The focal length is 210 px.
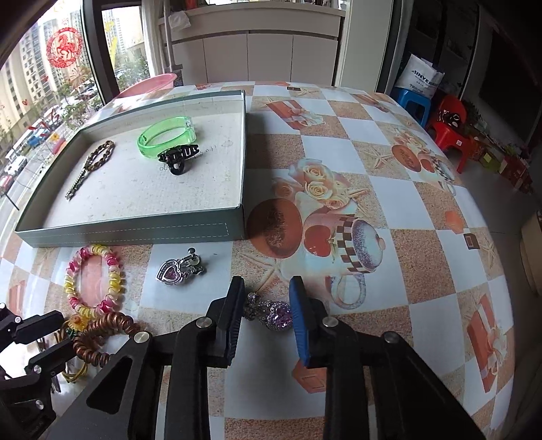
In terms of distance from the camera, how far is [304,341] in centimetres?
7.3

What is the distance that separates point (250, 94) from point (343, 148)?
20.2 centimetres

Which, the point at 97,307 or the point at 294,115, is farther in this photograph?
the point at 294,115

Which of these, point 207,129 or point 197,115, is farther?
point 197,115

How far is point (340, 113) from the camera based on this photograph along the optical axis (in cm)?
26.9

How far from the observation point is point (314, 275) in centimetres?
13.4

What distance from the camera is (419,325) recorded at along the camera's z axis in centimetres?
10.9

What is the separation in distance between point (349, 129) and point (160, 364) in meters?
0.302

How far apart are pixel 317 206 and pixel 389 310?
9.9 cm

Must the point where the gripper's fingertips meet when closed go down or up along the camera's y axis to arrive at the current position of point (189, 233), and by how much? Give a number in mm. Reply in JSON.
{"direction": "up", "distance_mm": 35}

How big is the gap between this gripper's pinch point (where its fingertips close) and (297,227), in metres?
0.051

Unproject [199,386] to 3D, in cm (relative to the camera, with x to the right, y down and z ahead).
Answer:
(-2.0, 4.6, 4.7)

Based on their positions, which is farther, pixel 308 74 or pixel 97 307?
pixel 308 74

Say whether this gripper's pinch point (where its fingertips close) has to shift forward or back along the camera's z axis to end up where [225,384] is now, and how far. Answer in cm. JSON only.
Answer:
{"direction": "back", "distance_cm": 3.4}

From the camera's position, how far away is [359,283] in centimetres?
13.0

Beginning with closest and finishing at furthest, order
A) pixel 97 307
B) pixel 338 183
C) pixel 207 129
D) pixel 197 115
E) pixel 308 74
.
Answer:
pixel 97 307 < pixel 338 183 < pixel 207 129 < pixel 197 115 < pixel 308 74

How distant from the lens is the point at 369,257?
0.140 metres

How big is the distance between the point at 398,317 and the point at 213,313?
12.1cm

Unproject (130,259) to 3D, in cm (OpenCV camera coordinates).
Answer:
(-10.5, 2.2, 13.7)

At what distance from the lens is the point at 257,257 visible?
14.1cm

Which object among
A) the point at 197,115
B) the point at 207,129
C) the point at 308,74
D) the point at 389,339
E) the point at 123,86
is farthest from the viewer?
the point at 308,74

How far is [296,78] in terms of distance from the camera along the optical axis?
112.3 cm

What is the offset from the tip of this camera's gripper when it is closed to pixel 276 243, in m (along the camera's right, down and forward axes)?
(0.007, -0.028, 0.018)

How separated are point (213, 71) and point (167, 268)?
4.903ft

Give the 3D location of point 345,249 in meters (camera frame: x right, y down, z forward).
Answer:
(0.058, 0.013, 0.144)

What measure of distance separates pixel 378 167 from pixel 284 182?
0.113 meters

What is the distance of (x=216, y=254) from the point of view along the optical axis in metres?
0.142
